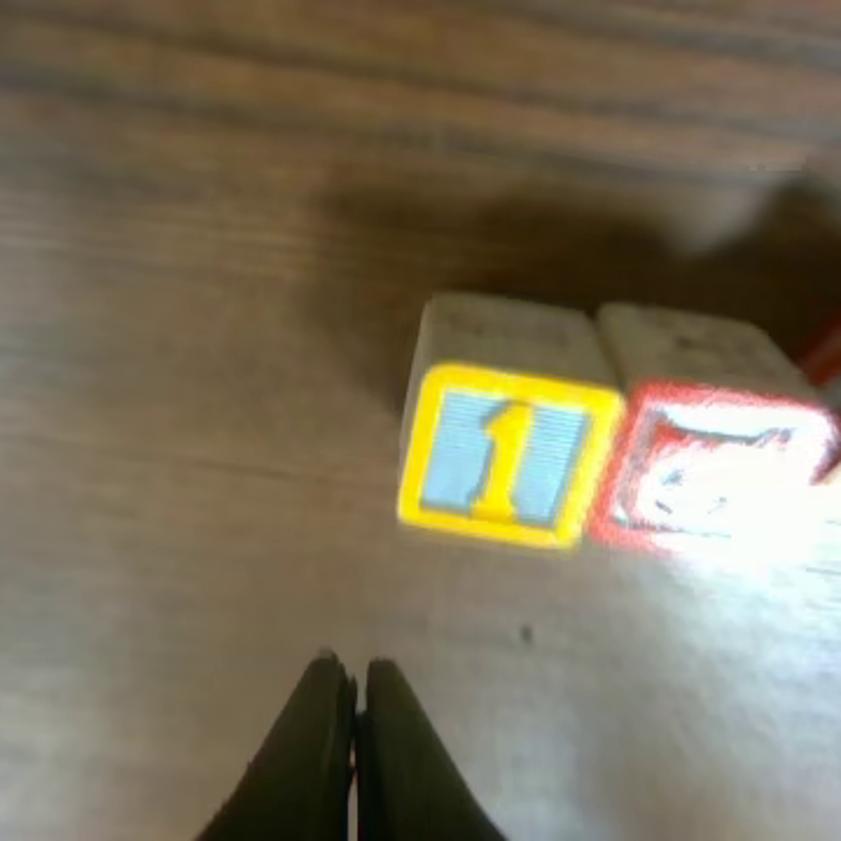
Operator: Estimate the red-faced block near (x=727, y=440)'s real width, not how big it looks in the image. Measure in m.
Robot: Looks like 0.031 meters.
Operator: Jaw opening for the yellow cube, in m?
Robot: About 0.032 meters, judging by the image.
